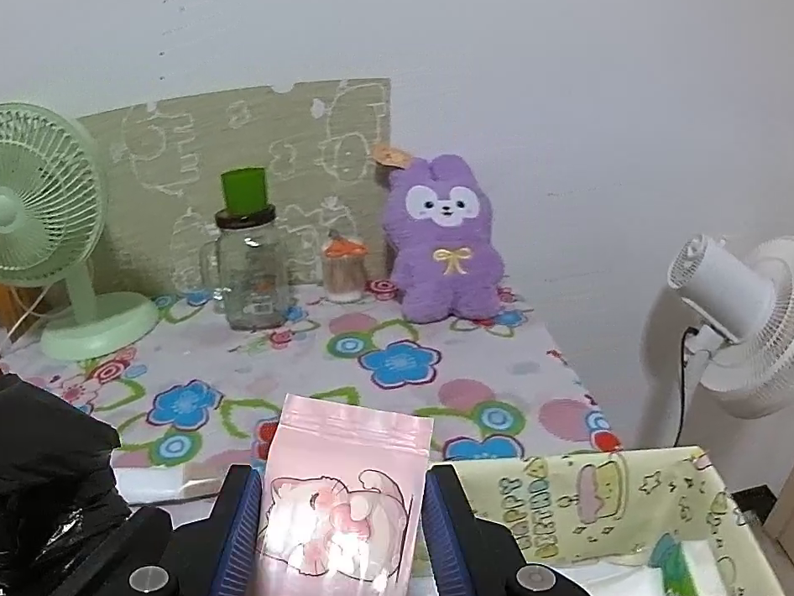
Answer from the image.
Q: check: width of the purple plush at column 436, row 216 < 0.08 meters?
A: no
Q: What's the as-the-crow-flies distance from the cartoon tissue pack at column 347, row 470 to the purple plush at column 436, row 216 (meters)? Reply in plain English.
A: It comes to 0.52 meters.
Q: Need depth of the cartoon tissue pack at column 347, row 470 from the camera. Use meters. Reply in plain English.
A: Its depth is about 0.12 meters.
